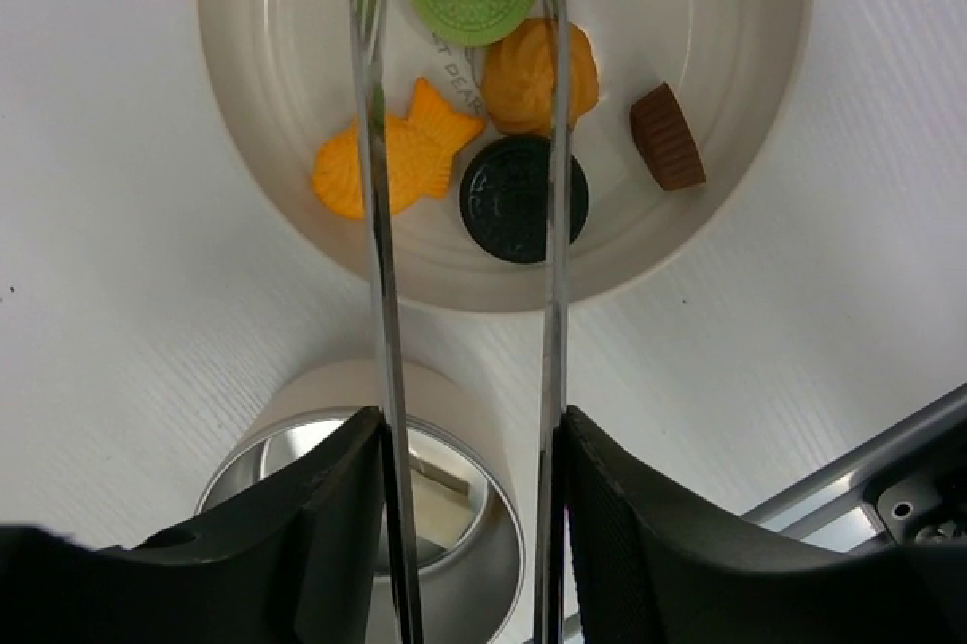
Operator: Which way is the plate seen at (x=268, y=54) from the fingertips, left or right, and how far?
Robot: 7.1 cm left.
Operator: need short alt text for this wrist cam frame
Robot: A gripper's two long metal fingers reach over a pale plate of small colorful food-like items, with a round container below.
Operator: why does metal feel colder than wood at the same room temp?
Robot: Metal conducts heat away from your skin faster than wood does, so it feels colder.
Operator: Would moving the gripper 5.6 cm in its pointing direction leave it still before the plate seen at (x=268, y=54)? True or false?
Robot: True.
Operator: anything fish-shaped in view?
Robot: Yes, there's an orange fish-shaped item on the left side of the plate.
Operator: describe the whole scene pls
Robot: Looking down at a light surface, a gripper with black mounts and long thin metal fingers extends over a pale round plate. The plate holds several small green, orange, black and brown pieces that look like snacks or toy food. An open round container with a shiny interior sits below it, and part of a metal and black structure shows at the lower right.
